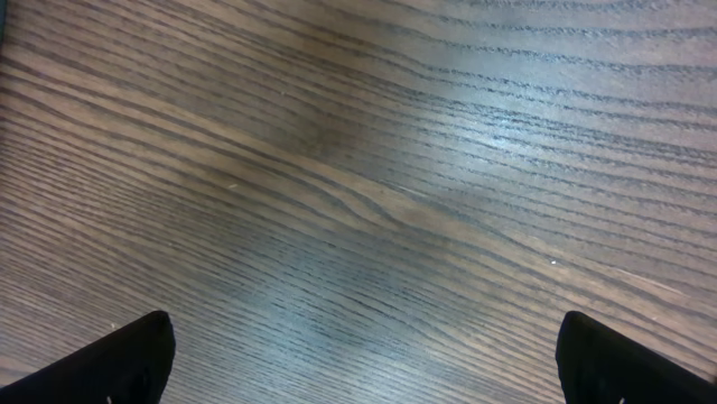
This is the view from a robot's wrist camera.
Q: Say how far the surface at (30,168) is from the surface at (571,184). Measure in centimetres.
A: 24.7 cm or so.
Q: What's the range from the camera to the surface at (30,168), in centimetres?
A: It's about 17.2 cm away.
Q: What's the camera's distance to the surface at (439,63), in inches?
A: Roughly 5.7 in.
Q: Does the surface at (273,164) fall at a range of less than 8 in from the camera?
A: Yep.
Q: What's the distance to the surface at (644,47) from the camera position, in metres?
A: Roughly 0.138 m from the viewpoint.
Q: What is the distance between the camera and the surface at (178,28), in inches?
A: About 5.9 in from the camera.
